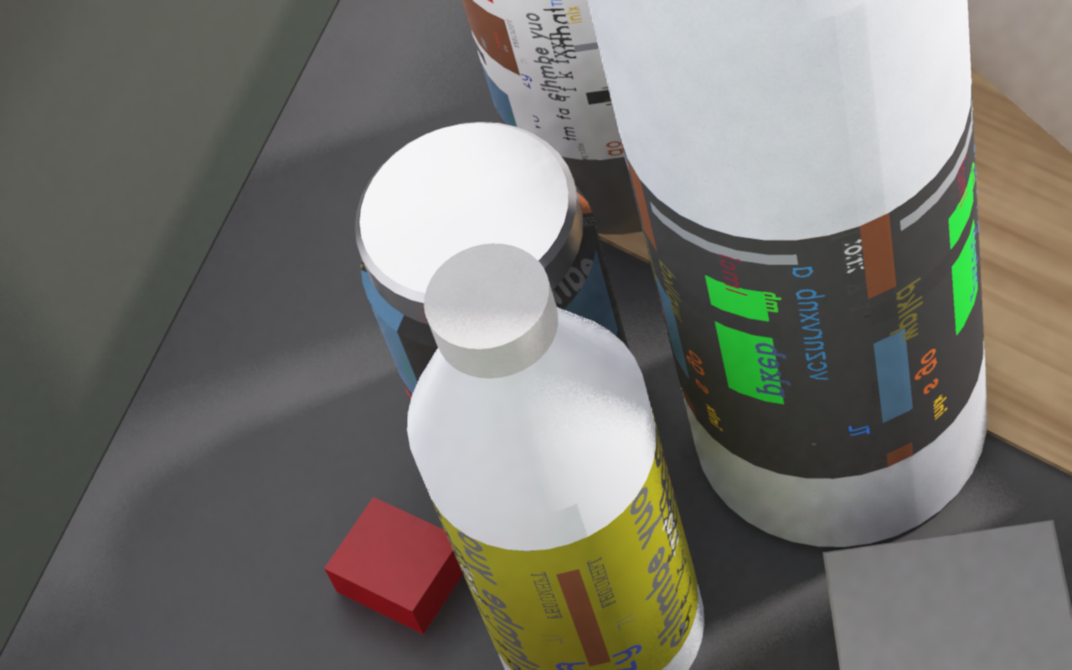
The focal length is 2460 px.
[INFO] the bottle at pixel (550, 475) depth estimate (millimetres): 599
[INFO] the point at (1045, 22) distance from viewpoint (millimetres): 741
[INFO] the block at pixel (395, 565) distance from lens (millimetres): 725
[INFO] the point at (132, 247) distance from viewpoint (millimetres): 933
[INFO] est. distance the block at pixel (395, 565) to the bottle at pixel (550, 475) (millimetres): 138
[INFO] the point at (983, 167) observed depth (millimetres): 781
